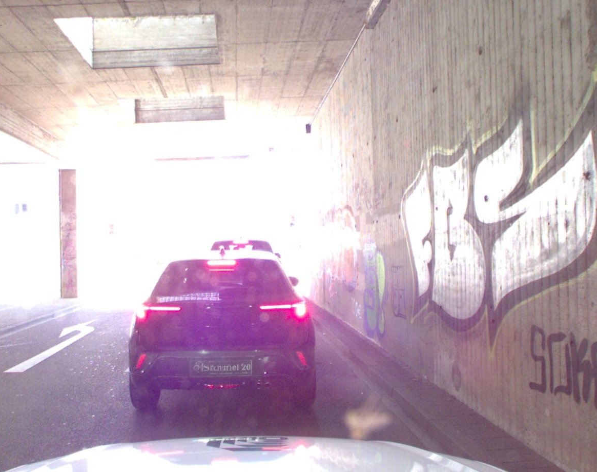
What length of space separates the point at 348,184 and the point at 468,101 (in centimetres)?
473

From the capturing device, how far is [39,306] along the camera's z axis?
40.5 feet

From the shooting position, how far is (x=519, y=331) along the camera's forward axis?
3.85 metres

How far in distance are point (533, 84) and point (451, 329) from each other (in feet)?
7.68

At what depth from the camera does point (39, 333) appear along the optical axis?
8.77m

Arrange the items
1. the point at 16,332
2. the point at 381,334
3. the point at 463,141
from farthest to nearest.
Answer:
the point at 16,332
the point at 381,334
the point at 463,141

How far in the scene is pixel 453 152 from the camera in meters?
4.88

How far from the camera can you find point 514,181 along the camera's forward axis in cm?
394

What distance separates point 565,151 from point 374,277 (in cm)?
455

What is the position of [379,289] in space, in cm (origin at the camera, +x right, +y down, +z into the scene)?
(112, 77, 740)

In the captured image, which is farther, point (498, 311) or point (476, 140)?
point (476, 140)

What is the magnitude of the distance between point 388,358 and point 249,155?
12302 mm

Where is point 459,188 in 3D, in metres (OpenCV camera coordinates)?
(1.43, -0.42, 4.80)

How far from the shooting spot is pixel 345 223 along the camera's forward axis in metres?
9.62

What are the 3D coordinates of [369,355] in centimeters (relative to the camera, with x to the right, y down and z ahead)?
(90, 159, 679)

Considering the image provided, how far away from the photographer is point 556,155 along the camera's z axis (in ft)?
11.2

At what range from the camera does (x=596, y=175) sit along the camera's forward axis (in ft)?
10.0

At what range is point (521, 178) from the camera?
382 centimetres

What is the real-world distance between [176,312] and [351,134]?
557cm

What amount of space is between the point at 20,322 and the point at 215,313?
24.7 ft

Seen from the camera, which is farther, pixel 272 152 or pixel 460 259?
pixel 272 152

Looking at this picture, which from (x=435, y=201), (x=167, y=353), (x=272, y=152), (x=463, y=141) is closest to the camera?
(x=167, y=353)

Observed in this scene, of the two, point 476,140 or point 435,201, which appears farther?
point 435,201
